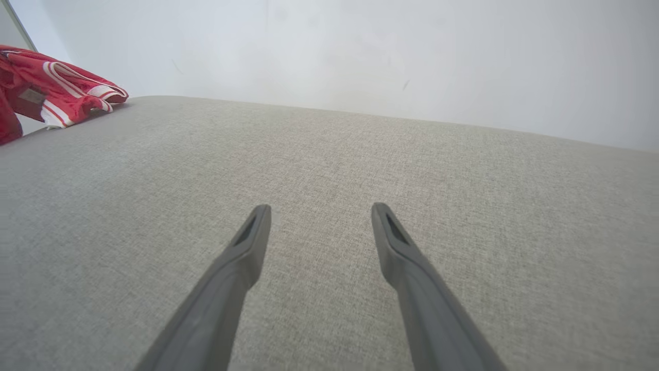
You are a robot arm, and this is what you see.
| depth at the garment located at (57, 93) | 35.0 cm. |
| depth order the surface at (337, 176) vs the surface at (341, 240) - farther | The surface at (337, 176). |
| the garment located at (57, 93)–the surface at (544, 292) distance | 59.5 cm. |
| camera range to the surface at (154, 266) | 14.0 cm. |
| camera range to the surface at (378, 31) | 40.7 cm. |
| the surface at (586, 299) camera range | 10.8 cm. |
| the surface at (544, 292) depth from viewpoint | 11.2 cm. |
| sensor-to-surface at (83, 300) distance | 12.9 cm. |
